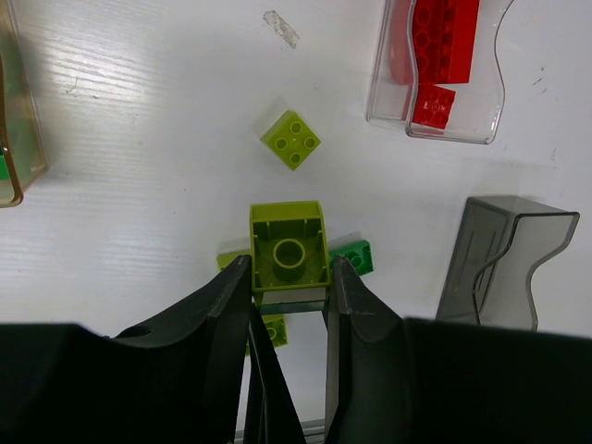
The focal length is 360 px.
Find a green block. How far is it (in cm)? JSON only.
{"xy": [290, 139], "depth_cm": 27.0}
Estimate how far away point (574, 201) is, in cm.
42.4
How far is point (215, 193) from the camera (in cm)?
28.6
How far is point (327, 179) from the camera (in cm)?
31.3
